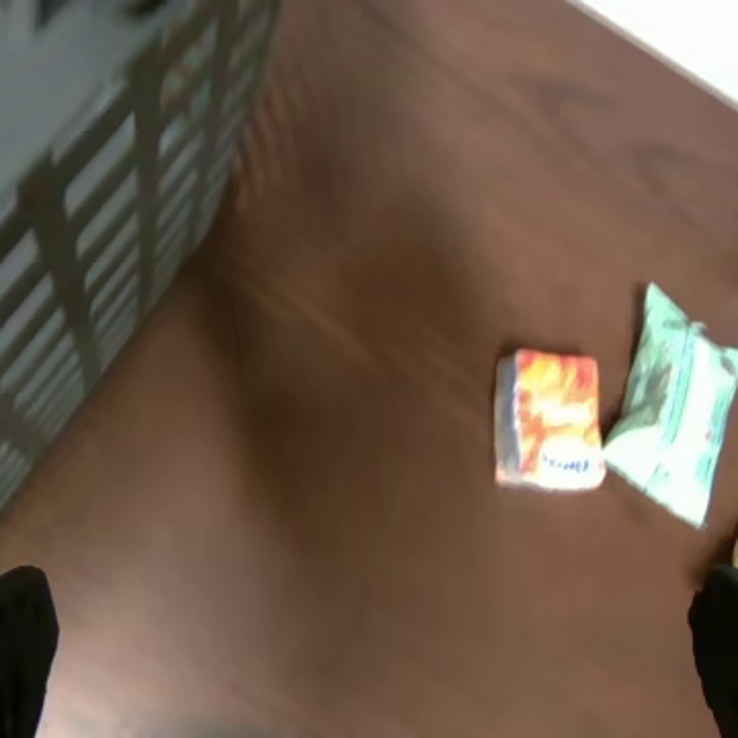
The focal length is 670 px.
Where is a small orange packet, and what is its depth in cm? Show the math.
Pixel: (548, 382)
Edges: (549, 353), (549, 488)
Size in pixels = 488 − 353 = 135 px
Actual size ≈ 7.5 cm
Depth = focal length × actual size ÷ size in pixels = 670 × 7.5 ÷ 135 = 37.2 cm
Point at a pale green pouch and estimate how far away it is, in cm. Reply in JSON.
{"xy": [665, 437], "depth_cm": 37.1}
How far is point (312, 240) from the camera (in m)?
0.392
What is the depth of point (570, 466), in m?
0.361
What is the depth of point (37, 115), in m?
0.087
